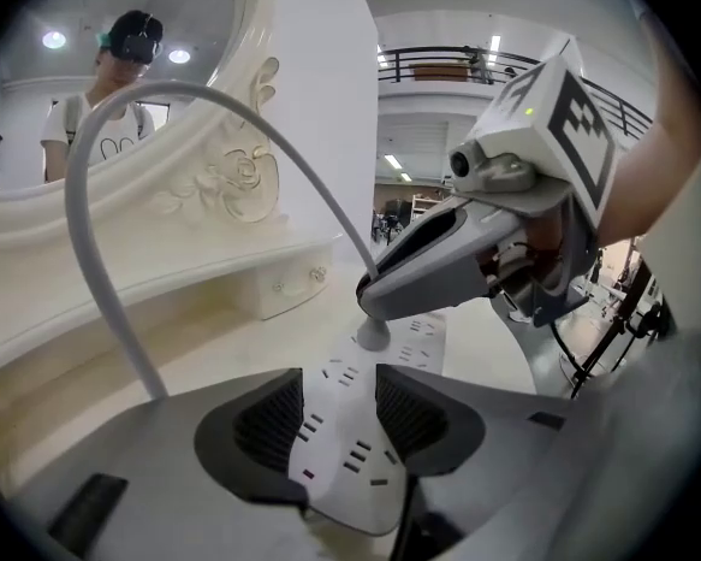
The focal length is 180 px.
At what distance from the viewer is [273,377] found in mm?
80

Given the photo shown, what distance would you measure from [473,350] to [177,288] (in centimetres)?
28.3

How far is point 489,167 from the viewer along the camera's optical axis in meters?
0.08

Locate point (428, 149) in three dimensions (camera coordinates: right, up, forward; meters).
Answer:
(1.827, 2.959, 3.418)

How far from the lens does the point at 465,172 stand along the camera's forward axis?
105mm

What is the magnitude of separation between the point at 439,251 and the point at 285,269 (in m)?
0.18

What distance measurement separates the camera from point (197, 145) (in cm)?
15.0

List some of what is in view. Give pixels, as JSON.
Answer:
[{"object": "power strip", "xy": [344, 478]}]

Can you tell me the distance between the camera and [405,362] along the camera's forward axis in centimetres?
13.6

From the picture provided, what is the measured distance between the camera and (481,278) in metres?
0.08

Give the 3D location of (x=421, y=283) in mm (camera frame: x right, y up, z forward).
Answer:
(38, -2, 94)

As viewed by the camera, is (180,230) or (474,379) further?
(180,230)

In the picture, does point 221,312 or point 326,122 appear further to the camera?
point 326,122

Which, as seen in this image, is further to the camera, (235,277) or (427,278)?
(235,277)

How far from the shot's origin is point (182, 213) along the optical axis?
16.7cm

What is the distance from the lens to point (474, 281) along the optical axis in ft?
0.28

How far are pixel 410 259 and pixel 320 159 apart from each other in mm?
441

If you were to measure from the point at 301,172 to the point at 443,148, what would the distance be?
4472 millimetres
